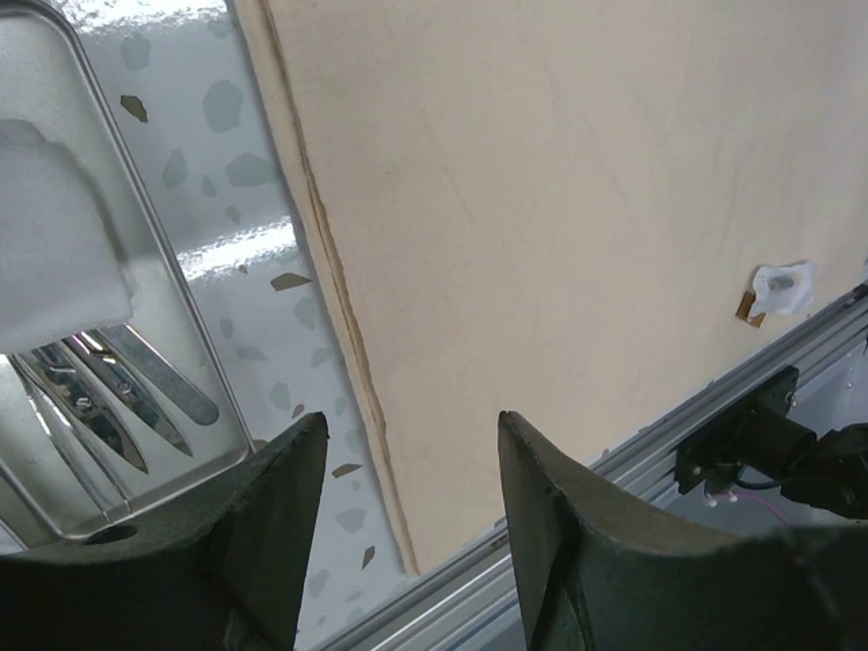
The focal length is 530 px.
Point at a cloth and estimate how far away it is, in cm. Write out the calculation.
Position in the image: (61, 278)
Opposite edges: (65, 149), (65, 335)
Apparent span = 335 − 149 = 186 px
Physical span ≈ 6.4 cm
Depth = focal length × physical span ÷ apparent span = 530 × 6.4 ÷ 186 = 18.2 cm
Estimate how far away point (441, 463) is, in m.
0.34
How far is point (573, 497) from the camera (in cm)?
8.6
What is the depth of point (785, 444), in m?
0.51
